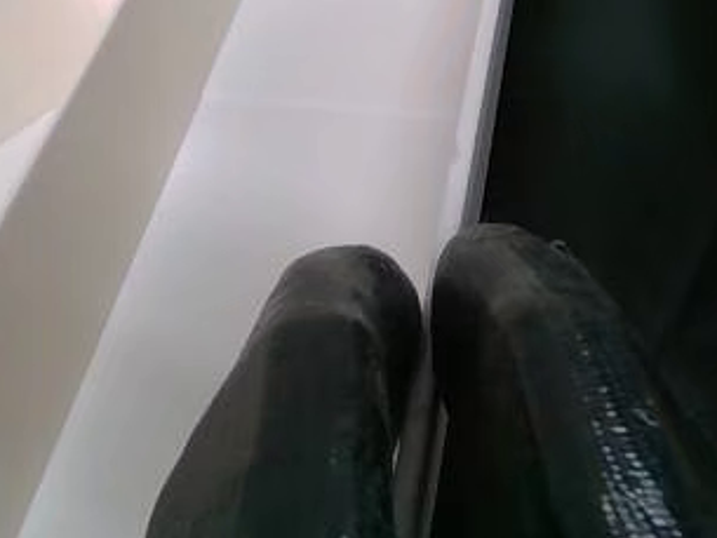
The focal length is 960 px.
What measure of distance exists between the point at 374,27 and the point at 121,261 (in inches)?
2.83

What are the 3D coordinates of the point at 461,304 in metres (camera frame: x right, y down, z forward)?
(0.009, 0.003, 0.084)

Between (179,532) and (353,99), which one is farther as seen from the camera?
(353,99)

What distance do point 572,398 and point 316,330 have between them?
0.020 metres

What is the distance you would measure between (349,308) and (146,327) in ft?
0.264

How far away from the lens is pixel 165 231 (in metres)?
0.165

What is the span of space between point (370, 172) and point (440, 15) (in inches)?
1.69

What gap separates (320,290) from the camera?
0.274 ft

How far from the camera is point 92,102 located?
0.489 ft

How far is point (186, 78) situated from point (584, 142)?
0.243ft

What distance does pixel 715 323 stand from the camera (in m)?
0.142

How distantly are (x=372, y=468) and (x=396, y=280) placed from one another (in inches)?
1.26

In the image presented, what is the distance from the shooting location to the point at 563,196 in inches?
6.31

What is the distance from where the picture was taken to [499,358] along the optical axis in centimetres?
7.4

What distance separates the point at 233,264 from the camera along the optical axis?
15.9cm

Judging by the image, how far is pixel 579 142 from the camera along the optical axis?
6.58 inches

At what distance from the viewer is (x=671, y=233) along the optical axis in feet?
0.503

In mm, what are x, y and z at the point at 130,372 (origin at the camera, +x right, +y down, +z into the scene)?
(-35, 16, 146)

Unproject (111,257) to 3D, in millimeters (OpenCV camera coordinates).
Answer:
(-40, -2, 153)
